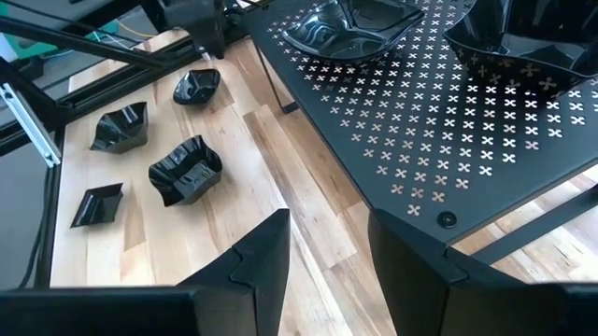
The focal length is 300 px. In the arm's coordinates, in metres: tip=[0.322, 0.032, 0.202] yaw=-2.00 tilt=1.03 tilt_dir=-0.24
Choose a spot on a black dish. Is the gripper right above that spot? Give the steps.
Black dish: at (351, 29)
Where the gripper would land: (386, 323)
Offset right in the picture: about 0.017 m (measured in the arm's xy plane; from this camera angle, the point appears left of the landing spot)
Offset up in the picture: about 0.189 m
Picture right, in the arm's axes = (cos(yaw), sin(yaw)) = (cos(-2.00), sin(-2.00)) = (-0.416, -0.909)
Picture up, in the arm's axes = (-sin(yaw), cos(yaw)) = (0.909, -0.416)
Move = offset right * picture right + offset up * picture up = 0.017 * (-0.416, -0.909) + 0.189 * (0.909, -0.416) = (0.165, -0.094) m
New position = tip + move = (0.322, 0.032) + (0.165, -0.094) = (0.487, -0.062) m
Length of the move = sqrt(0.165^2 + (-0.094)^2) = 0.190 m
Lined up (within 0.02 m)? 0.190 >= 0.02, so no
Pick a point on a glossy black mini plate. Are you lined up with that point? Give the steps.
Glossy black mini plate: at (185, 173)
Where the gripper would land: (386, 323)
Offset right in the picture: about -0.243 m
Offset up in the picture: about 0.195 m
Picture right, in the arm's axes = (cos(yaw), sin(yaw)) = (cos(-2.00), sin(-2.00)) = (-0.416, -0.909)
Picture up, in the arm's axes = (-sin(yaw), cos(yaw)) = (0.909, -0.416)
Move = offset right * picture right + offset up * picture up = -0.243 * (-0.416, -0.909) + 0.195 * (0.909, -0.416) = (0.278, 0.140) m
New position = tip + move = (0.322, 0.032) + (0.278, 0.140) = (0.600, 0.172) m
Length of the move = sqrt(0.278^2 + 0.140^2) = 0.311 m
Lined up (within 0.02 m)? 0.311 >= 0.02, so no
